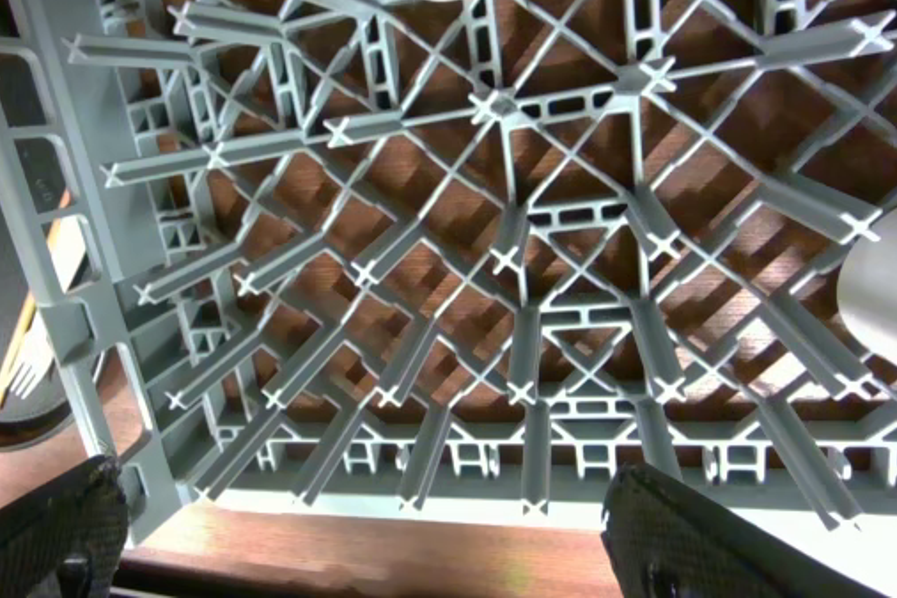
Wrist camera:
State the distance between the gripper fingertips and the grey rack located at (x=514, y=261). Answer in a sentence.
The Euclidean distance from the gripper fingertips to the grey rack located at (x=514, y=261) is 15.7 cm.
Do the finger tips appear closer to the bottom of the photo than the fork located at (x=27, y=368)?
Yes.
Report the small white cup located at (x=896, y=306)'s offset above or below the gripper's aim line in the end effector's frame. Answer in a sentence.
For the arm to point straight at the small white cup located at (x=896, y=306), its up/down shift in the tool frame is 2.3 cm down.
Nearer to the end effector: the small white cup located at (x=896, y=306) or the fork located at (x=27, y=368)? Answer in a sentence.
Considering the fork located at (x=27, y=368) and the small white cup located at (x=896, y=306), the one nearest the gripper tips turns out to be the small white cup.
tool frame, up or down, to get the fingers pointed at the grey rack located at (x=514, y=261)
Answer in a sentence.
To aim directly at the grey rack located at (x=514, y=261), the end effector must shift, in its own frame, down.
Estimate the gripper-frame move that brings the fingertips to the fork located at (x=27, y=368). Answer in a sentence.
Using the gripper's own axes, the move from the fingertips to the fork located at (x=27, y=368) is 25.4 cm left, 16.6 cm down and 28.5 cm forward.
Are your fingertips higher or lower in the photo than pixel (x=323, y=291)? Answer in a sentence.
In the photo, the fingertips appear lower than pixel (x=323, y=291).
